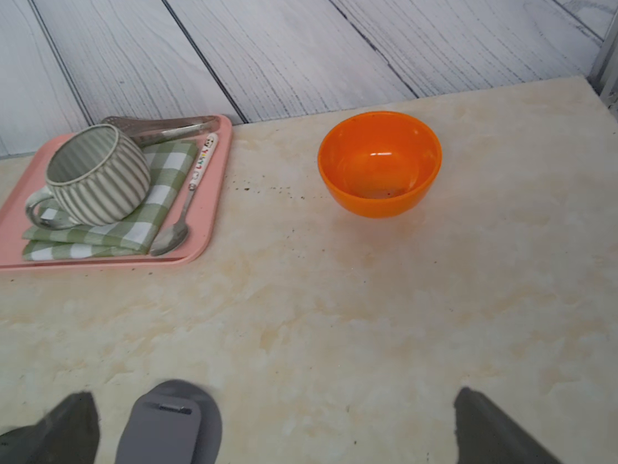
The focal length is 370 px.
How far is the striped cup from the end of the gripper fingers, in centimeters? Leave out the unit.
33.7
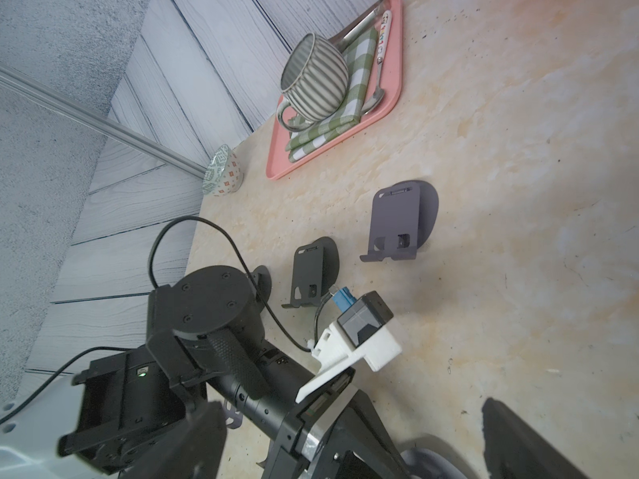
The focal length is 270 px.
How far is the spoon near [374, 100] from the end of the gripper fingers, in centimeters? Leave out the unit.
37.0
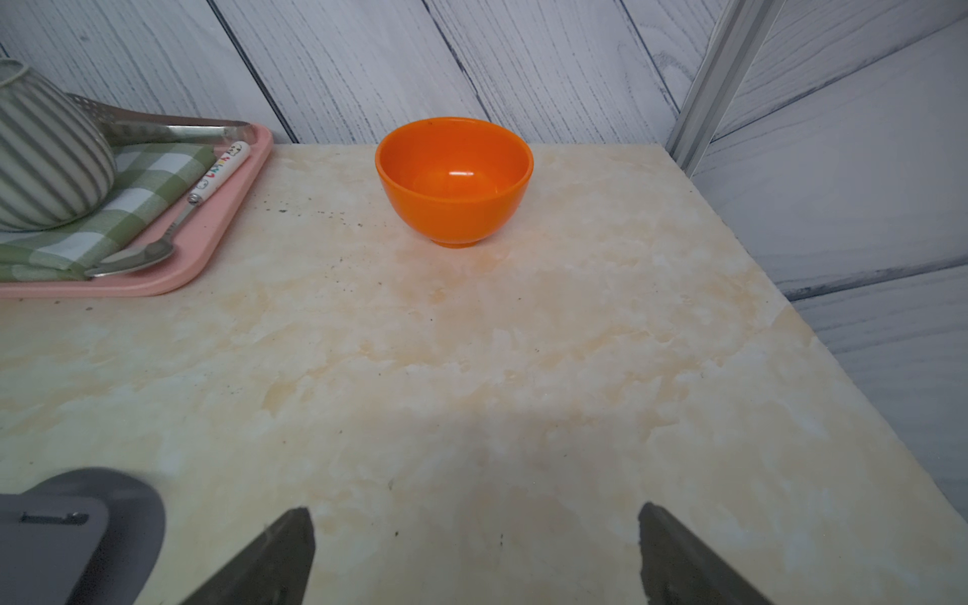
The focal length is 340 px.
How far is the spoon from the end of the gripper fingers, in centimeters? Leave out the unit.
27.7
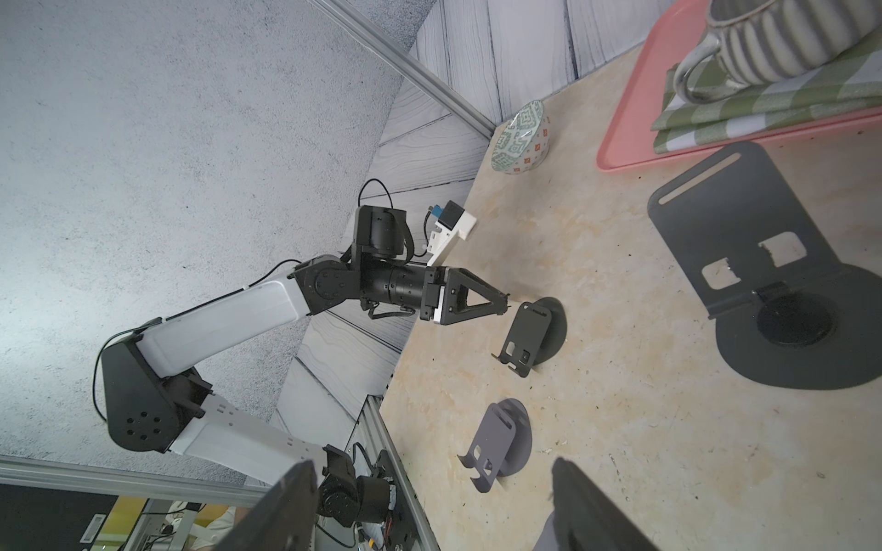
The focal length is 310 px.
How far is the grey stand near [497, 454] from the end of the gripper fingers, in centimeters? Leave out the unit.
29.8
